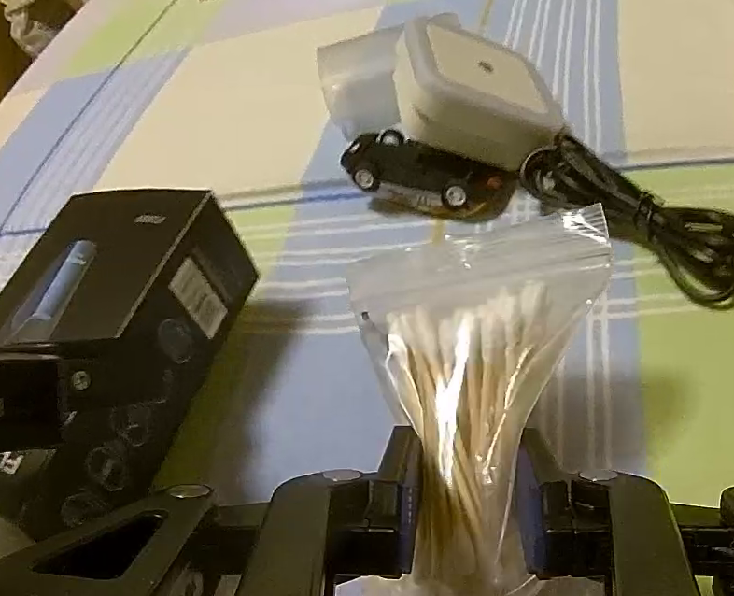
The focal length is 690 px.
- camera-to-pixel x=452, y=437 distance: 13.1 cm
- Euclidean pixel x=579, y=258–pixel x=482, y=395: 3.6 cm
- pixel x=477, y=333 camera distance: 14.0 cm
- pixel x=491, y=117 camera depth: 24.6 cm
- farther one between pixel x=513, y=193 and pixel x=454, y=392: pixel x=513, y=193
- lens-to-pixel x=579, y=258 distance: 14.2 cm
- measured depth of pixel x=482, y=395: 13.5 cm
